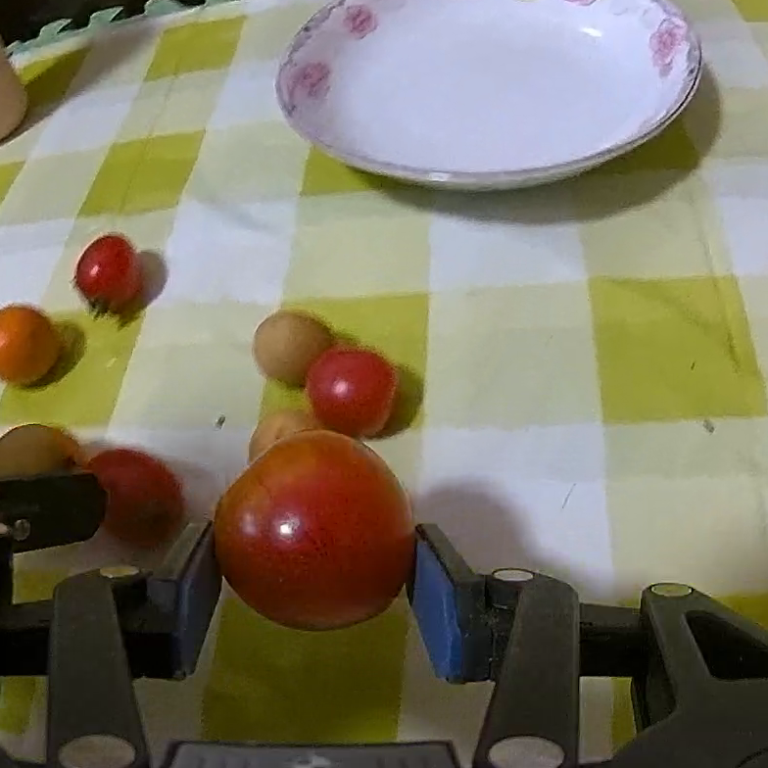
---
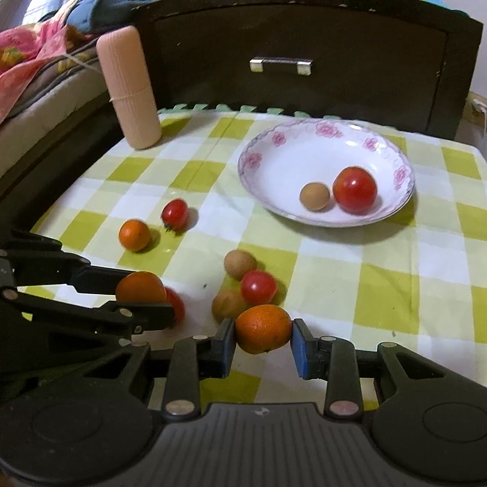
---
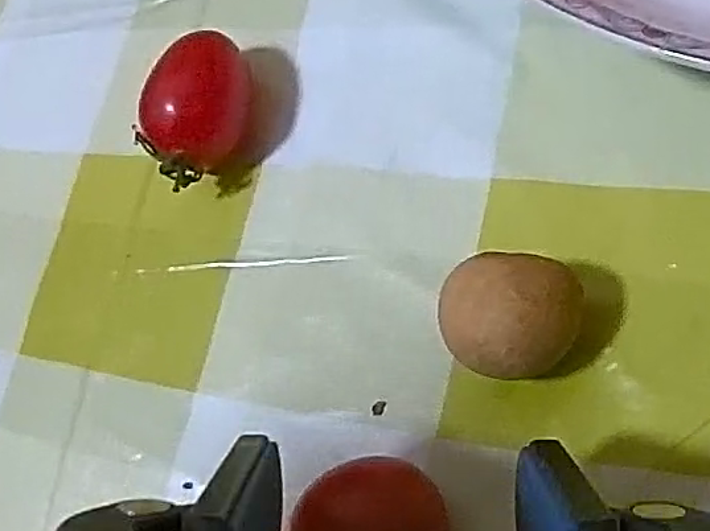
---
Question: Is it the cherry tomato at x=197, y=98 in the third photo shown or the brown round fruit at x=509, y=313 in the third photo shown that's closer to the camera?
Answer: brown round fruit

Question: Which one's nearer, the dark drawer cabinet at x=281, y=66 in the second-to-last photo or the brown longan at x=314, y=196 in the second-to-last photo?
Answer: brown longan

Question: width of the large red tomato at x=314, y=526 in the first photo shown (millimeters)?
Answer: 37

